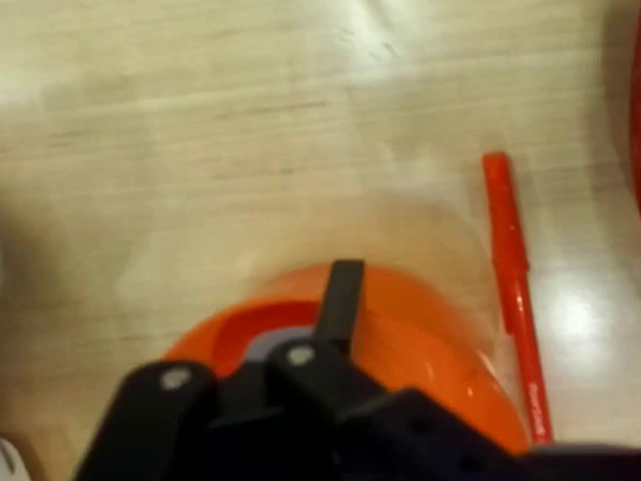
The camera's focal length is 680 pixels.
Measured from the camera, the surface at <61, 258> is 25 centimetres away.
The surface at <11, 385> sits 28 centimetres from the camera.
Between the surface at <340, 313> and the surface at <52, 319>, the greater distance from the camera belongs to the surface at <52, 319>.
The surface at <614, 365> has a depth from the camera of 22 centimetres.
